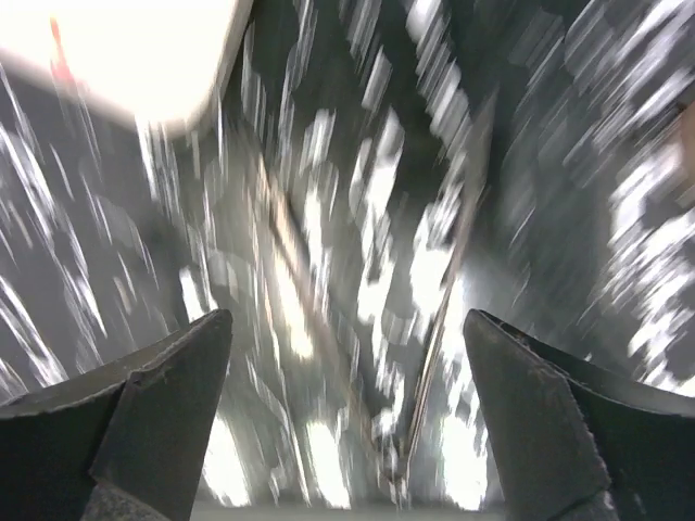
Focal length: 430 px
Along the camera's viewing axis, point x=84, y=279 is 32.2 cm out.
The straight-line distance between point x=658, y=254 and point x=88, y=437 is 29.6 cm.
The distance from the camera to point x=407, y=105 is 24.9 cm.
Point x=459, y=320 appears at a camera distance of 28.6 cm.
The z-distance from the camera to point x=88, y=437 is 6.9 cm.
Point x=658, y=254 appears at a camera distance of 25.4 cm.
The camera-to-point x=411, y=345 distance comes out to 29.8 cm.
